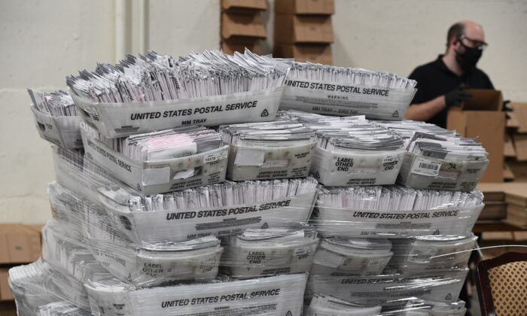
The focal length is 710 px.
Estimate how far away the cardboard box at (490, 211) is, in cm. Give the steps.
Edges: (480, 213), (506, 212)
Actual size ≈ 17.1 cm
Size in the image = √((506 − 480)² + (213 − 212)²) = 26 px
Depth = focal length × actual size ÷ size in the image = 710 × 17.1 ÷ 26 = 467.0 cm
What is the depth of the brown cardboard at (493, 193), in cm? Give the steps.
Edges: (477, 186), (503, 186)
Actual size ≈ 16.6 cm
Size in the image = 503 − 477 = 26 px
Depth = focal length × actual size ÷ size in the image = 710 × 16.6 ÷ 26 = 453.3 cm
